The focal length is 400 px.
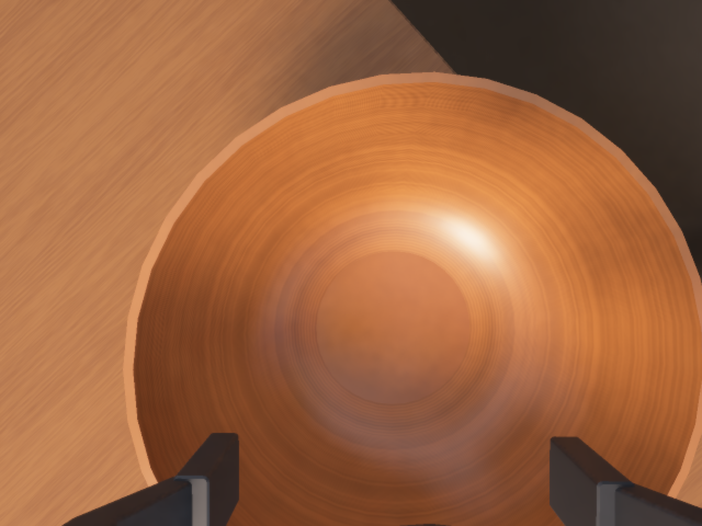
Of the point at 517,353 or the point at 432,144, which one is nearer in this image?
the point at 432,144

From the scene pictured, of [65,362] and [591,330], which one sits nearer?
[591,330]

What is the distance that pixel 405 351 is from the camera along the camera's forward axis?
0.651 feet

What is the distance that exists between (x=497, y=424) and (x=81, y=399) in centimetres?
20.0

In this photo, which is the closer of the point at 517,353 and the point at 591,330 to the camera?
the point at 591,330

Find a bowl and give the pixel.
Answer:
[416, 310]

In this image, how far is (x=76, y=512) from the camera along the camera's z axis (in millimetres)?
200

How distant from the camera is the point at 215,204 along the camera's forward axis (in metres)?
0.138

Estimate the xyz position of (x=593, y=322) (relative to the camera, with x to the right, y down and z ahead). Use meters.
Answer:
(0.101, 0.025, 0.167)

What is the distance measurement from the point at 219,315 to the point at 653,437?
0.549 ft

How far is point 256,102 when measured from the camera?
0.639ft

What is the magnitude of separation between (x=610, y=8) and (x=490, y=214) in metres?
0.344

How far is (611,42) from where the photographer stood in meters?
0.402

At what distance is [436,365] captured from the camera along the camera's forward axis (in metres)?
0.199

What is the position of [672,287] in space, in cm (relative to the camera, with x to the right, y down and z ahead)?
(10.9, 0.8, 13.6)

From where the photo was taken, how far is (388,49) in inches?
7.72

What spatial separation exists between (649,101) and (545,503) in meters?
0.434

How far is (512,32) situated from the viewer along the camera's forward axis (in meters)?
0.497
